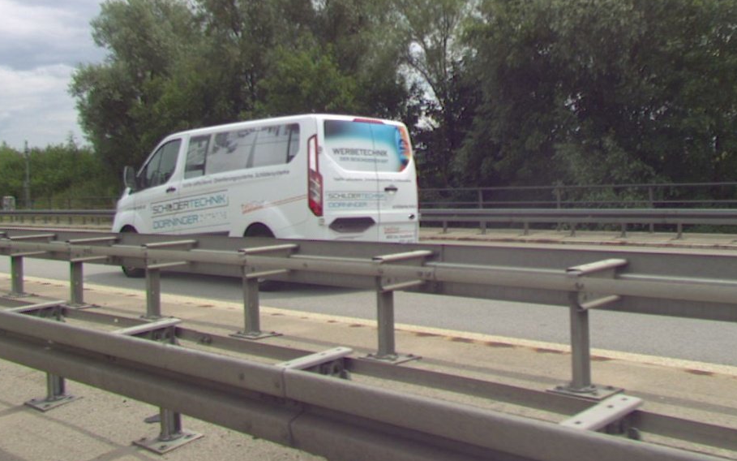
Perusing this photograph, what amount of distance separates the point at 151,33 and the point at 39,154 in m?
13.7

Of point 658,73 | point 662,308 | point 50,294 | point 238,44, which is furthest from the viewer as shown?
point 238,44

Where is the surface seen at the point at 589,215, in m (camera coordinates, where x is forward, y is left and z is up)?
(7.28, -2.02, 0.13)

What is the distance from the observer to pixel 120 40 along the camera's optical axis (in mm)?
47053

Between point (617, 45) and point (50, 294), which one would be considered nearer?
point (50, 294)

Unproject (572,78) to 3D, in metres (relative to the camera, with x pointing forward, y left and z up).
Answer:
(26.32, -6.77, 4.91)

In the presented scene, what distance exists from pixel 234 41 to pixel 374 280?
34.3m

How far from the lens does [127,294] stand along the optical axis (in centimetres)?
970

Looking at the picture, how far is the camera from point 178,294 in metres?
9.36

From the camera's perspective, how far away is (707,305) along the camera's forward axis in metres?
3.70

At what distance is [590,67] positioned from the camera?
80.9 feet

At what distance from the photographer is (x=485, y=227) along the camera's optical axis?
23.0 ft

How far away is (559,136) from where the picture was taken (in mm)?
7031

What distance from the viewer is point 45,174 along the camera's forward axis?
53810mm

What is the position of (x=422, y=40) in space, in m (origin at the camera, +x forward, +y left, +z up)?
(32.19, -2.20, 7.43)

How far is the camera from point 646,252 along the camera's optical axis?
4027mm

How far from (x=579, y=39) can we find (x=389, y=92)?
9.45 m

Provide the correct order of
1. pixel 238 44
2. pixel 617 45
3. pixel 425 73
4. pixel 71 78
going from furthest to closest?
pixel 71 78 → pixel 238 44 → pixel 425 73 → pixel 617 45

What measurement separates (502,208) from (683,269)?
3.11m

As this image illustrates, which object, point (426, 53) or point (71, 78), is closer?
point (426, 53)

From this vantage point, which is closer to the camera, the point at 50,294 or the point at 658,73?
the point at 50,294

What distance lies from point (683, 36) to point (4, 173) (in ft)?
153

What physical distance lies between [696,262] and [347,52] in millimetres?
33904
